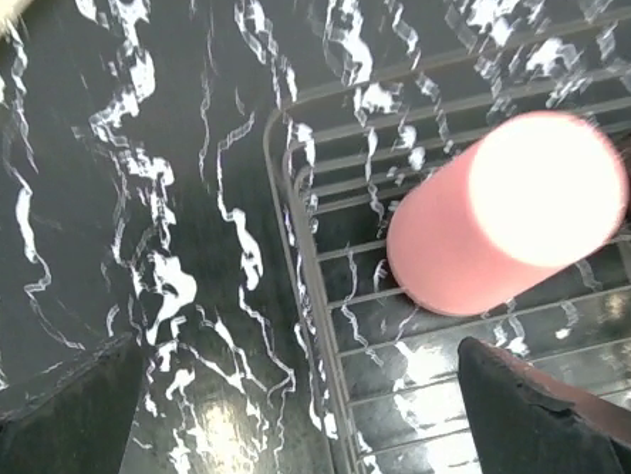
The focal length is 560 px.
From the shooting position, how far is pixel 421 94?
1.293ft

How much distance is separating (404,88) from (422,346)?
0.18m

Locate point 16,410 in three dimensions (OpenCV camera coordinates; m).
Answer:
(-0.049, 0.028, 0.087)

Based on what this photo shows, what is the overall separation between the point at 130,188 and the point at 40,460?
309 millimetres

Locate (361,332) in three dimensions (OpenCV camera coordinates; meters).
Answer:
(0.030, 0.062, 0.357)

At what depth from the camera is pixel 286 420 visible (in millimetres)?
345

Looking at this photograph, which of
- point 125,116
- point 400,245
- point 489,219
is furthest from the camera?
point 125,116

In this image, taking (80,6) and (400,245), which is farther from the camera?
(80,6)

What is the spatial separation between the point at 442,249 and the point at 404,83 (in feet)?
0.58

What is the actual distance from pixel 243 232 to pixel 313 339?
85 mm

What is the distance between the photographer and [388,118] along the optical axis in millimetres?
390

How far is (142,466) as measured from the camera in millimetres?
338

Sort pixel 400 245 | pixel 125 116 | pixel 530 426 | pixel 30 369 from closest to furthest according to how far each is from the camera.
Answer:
1. pixel 530 426
2. pixel 400 245
3. pixel 30 369
4. pixel 125 116

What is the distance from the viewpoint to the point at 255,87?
15.56 inches

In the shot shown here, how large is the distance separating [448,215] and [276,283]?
6.02 inches

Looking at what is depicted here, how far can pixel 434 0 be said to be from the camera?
1.346 ft

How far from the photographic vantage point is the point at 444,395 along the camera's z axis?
348 millimetres

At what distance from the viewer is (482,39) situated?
1.325 feet

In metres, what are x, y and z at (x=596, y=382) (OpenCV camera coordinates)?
(0.180, 0.093, 0.350)

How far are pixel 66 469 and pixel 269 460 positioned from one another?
26.0 cm

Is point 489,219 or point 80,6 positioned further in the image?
point 80,6

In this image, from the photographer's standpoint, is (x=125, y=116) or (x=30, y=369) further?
(x=125, y=116)

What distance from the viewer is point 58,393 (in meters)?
0.10
